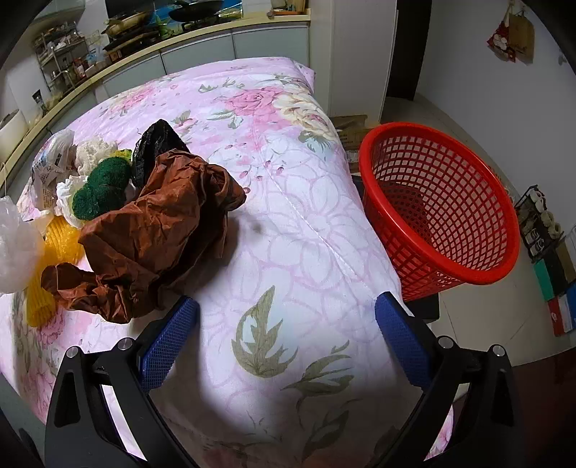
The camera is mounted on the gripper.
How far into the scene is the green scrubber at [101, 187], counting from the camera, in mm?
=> 109 millimeters
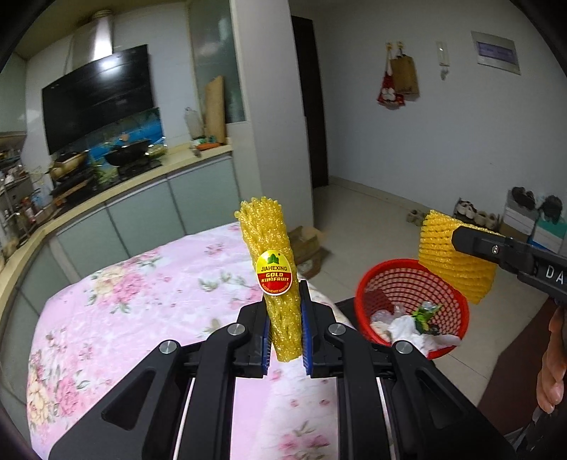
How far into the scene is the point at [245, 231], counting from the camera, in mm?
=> 101 millimeters
